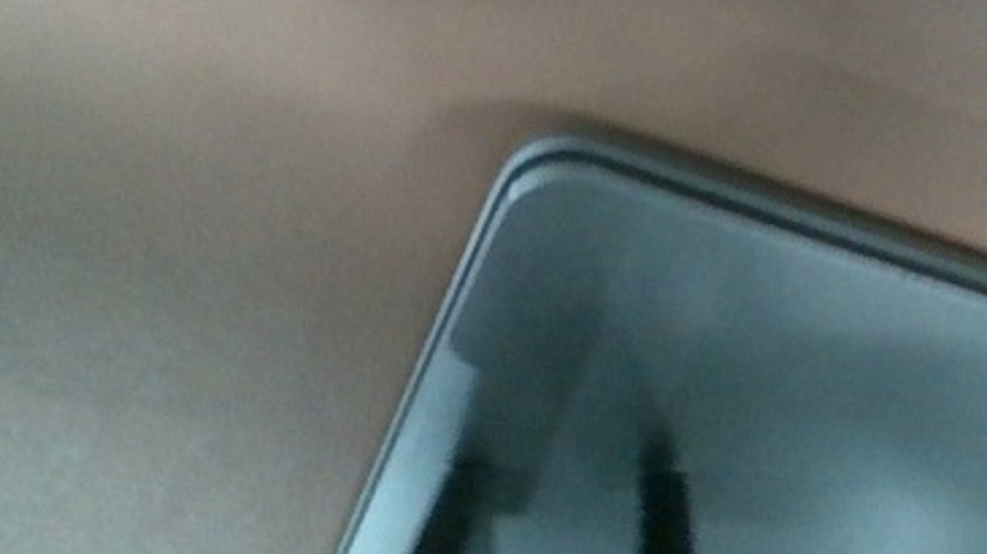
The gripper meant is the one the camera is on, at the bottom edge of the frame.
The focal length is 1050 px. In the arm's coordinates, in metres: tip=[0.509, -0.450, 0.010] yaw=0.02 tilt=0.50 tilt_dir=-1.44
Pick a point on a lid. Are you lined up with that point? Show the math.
Lid: pixel (920, 447)
Where the gripper would land: (561, 499)
Error right in the image ≈ 0.059 m
Error up in the image ≈ 0.007 m
Image right, in the arm's axes = (cos(yaw), sin(yaw)) = (cos(0.02), sin(0.02)) = (1.000, 0.020)
Image up, in the arm's axes = (-sin(yaw), cos(yaw)) = (-0.020, 1.000)
Move = error right × image right + error up × image up = 0.059 × (1.000, 0.020) + 0.007 × (-0.020, 1.000) = (0.059, 0.008) m
Target = tip + move = (0.509, -0.450) + (0.059, 0.008) = (0.568, -0.442) m
Length of the move = √(0.059² + 0.008²) = 0.060 m
Lined up (within 0.02 m)? 0.060 ≥ 0.02, so no
